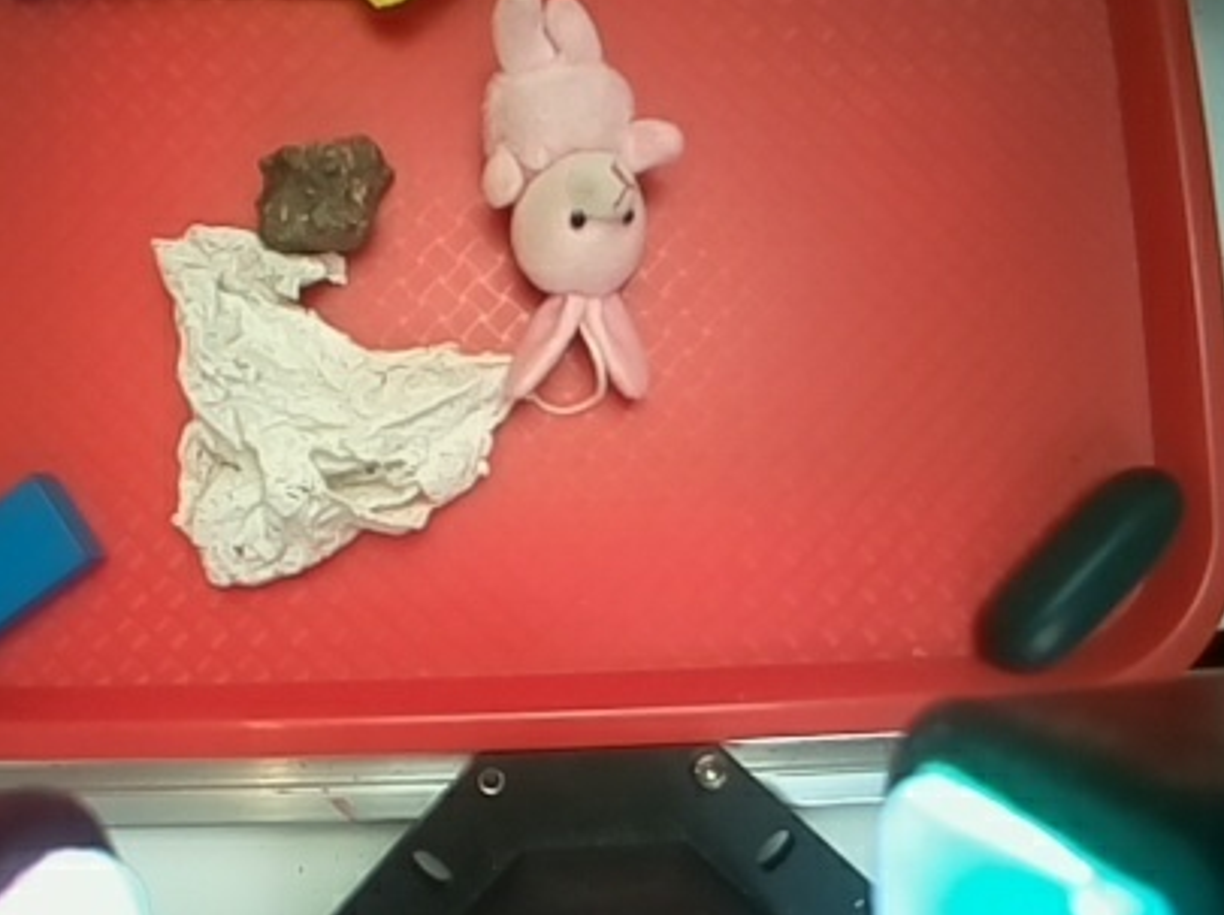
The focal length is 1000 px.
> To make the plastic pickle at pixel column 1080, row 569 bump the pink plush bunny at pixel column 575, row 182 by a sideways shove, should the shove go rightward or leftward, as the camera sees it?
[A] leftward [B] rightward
[A] leftward
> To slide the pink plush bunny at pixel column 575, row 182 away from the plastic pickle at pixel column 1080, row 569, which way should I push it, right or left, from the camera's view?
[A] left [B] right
[A] left
